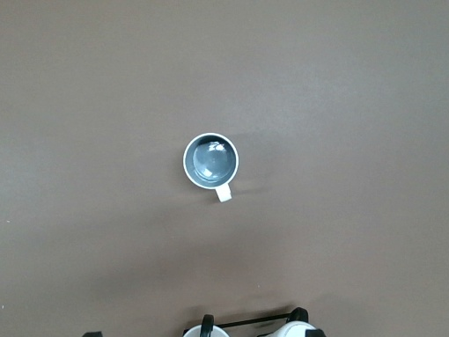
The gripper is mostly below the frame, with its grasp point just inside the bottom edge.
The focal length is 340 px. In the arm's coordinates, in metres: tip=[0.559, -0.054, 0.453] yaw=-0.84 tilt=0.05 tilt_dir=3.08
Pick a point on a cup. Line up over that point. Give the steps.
Cup: pixel (210, 160)
Going straight down, the gripper lands at: (228, 207)
Error right in the image ~ -0.029 m
Error up in the image ~ 0.083 m
Image right, in the arm's axes = (cos(yaw), sin(yaw)) = (cos(-0.84), sin(-0.84)) = (0.667, -0.745)
Image up, in the arm's axes = (-sin(yaw), cos(yaw)) = (0.745, 0.667)
Move = error right * image right + error up * image up = -0.029 * (0.667, -0.745) + 0.083 * (0.745, 0.667) = (0.042, 0.077) m
Target = tip + move = (0.559, -0.054) + (0.042, 0.077) = (0.601, 0.023) m
Length of the move = sqrt(0.042**2 + 0.077**2) = 0.088 m
Lined up before moving (within 0.02 m)? 0.088 >= 0.02, so no
